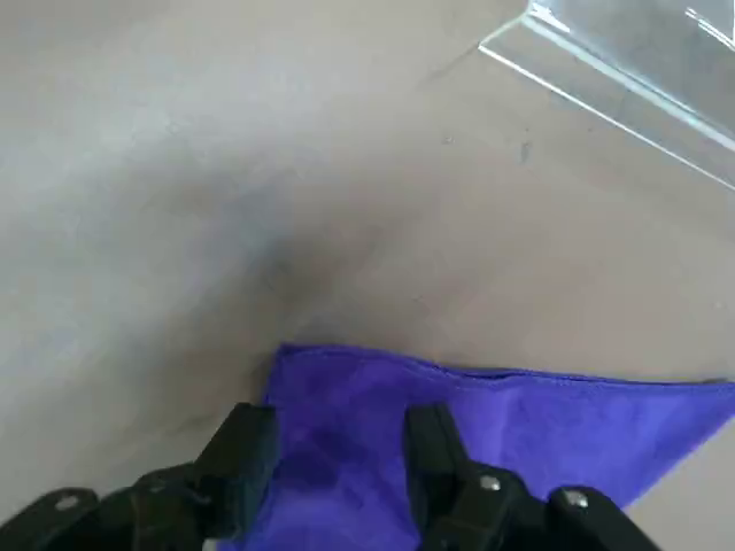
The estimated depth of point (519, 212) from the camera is 8.0 in.
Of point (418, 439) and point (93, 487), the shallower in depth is point (418, 439).
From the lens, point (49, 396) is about 6.4 in away.
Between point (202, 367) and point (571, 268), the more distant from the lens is point (571, 268).
